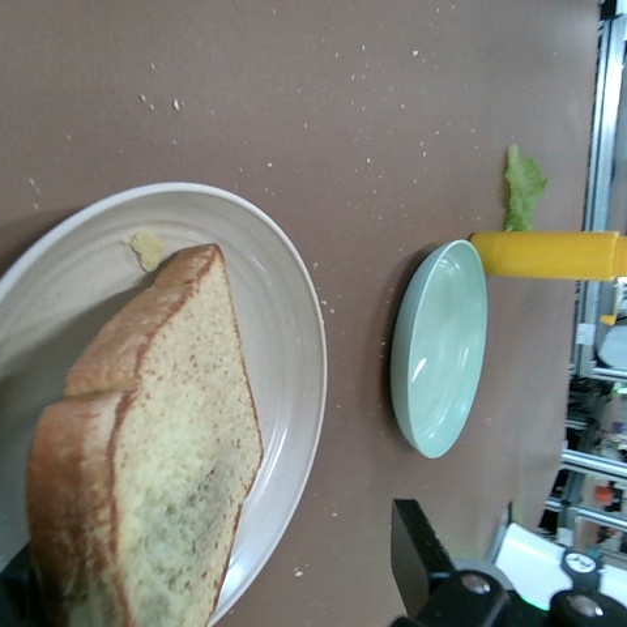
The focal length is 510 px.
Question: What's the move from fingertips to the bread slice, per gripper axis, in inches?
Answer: Left 1.0 inches, up 1.1 inches, back 1.0 inches

